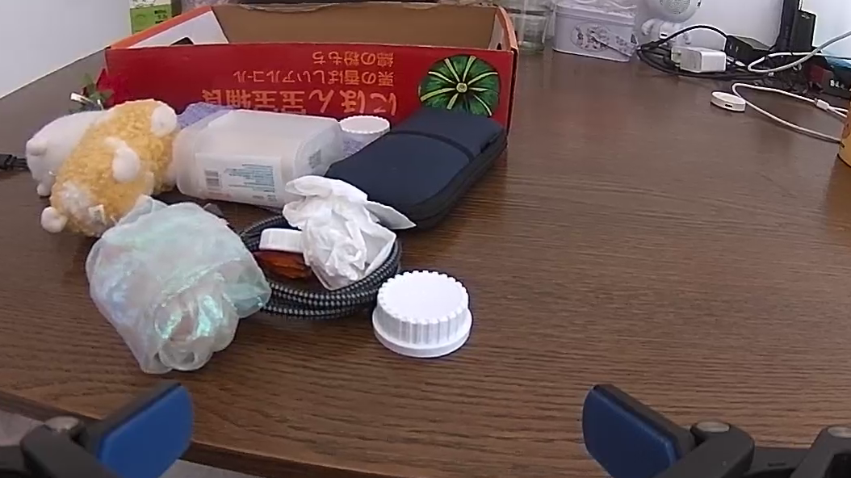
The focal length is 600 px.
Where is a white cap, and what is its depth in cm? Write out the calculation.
Pixel: (421, 309)
Opposite edges: (374, 314), (470, 314)
Size in pixels = 470 - 374 = 96 px
True size ≈ 4.0 cm
Depth = focal length * true size / size in pixels = 600 * 4.0 / 96 = 25.0 cm
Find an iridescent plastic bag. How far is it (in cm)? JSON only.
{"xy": [175, 280], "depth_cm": 20.8}
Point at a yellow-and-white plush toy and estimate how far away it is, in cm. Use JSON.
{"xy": [121, 160], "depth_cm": 29.9}
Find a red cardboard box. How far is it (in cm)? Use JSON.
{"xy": [363, 57], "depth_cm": 42.3}
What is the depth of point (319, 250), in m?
0.257
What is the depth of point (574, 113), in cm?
52.4
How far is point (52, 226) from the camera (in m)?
0.294
